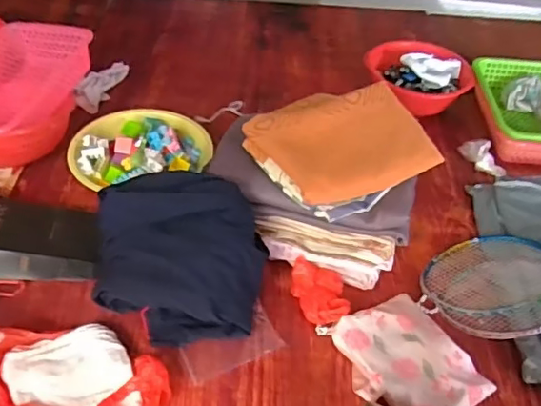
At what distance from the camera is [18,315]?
2.939 ft

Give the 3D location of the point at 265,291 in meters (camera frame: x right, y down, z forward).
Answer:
(-0.008, 0.140, 0.931)

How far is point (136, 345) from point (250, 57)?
2.827 feet

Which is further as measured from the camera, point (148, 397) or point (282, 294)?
point (282, 294)

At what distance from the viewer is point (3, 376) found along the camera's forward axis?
2.513 ft

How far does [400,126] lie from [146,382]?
1.757 ft

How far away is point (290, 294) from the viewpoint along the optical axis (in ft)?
3.04

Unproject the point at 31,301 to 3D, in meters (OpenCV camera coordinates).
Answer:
(-0.366, 0.151, 0.899)

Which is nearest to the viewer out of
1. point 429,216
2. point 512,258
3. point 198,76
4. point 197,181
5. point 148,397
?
point 148,397

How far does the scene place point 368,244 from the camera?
0.92 metres

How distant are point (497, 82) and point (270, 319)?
2.668 feet

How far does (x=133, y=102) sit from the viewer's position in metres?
1.28

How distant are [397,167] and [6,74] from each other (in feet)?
2.62

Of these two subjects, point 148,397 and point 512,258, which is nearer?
point 148,397

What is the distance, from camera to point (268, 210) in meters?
0.90

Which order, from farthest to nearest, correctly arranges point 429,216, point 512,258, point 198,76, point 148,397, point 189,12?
point 189,12, point 198,76, point 429,216, point 512,258, point 148,397

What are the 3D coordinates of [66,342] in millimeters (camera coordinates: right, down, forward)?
(-283, 193, 811)

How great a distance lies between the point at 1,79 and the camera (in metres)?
1.17

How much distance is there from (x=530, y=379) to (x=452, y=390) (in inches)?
5.37

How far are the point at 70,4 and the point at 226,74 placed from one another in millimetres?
532

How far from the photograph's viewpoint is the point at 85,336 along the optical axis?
0.82 m

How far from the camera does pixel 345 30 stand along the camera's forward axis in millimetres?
1678

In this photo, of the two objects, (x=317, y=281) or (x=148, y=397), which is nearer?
(x=148, y=397)
